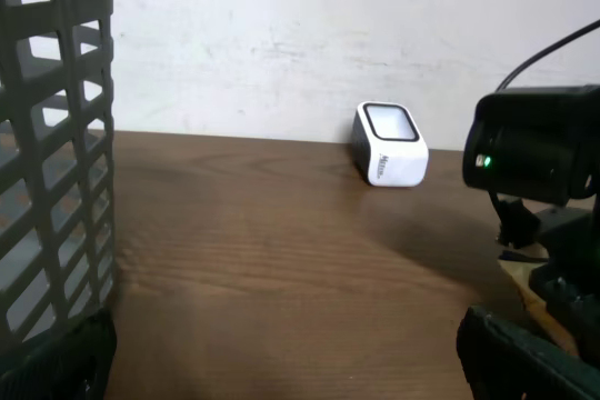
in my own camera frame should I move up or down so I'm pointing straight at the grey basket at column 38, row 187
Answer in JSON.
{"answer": "up"}
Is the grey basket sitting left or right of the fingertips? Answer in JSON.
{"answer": "left"}
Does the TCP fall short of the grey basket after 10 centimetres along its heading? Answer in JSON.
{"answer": false}
